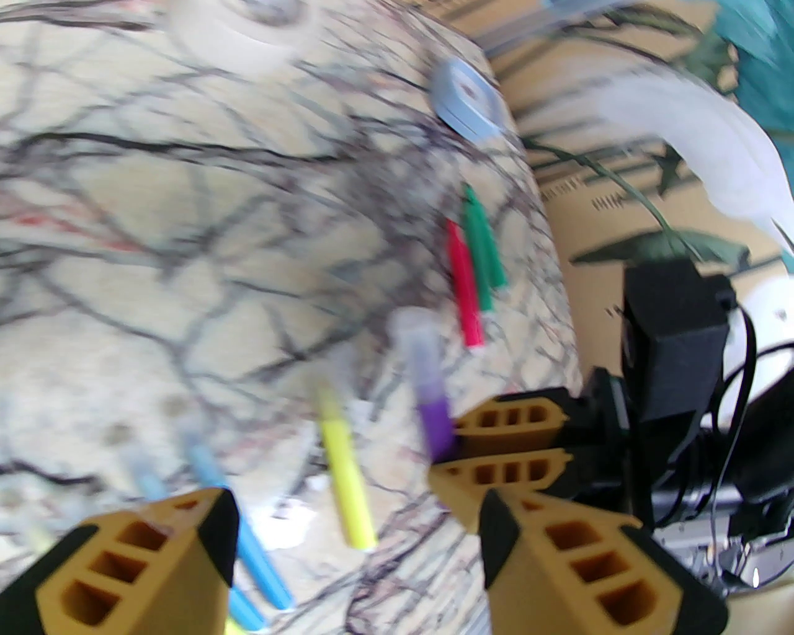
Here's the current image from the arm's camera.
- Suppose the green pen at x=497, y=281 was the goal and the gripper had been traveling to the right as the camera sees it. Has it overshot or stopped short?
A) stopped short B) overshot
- A)
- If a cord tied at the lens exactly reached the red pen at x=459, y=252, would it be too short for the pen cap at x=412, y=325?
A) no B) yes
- A)
